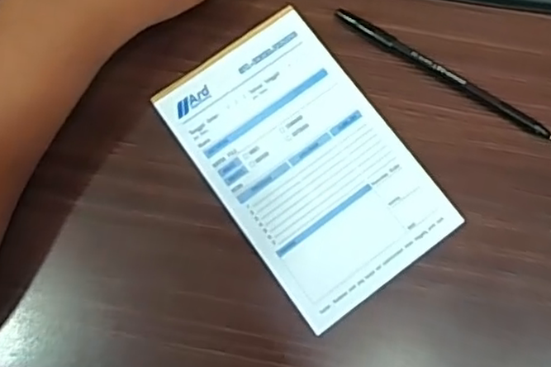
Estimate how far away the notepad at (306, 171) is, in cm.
36.6
